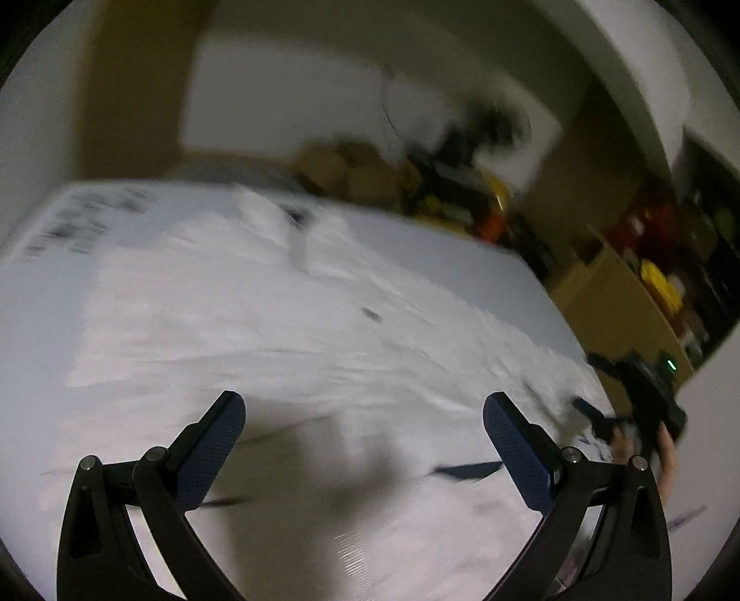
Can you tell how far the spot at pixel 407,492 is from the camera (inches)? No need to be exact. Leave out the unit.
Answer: 9
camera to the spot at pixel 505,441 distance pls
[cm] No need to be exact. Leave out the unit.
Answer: 8
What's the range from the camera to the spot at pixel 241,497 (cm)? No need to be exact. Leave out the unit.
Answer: 18
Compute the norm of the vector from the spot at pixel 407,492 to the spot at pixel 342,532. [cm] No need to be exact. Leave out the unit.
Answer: 7
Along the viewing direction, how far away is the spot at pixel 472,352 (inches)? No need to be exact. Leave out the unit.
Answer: 16
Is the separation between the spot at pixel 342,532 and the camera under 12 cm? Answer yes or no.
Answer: no
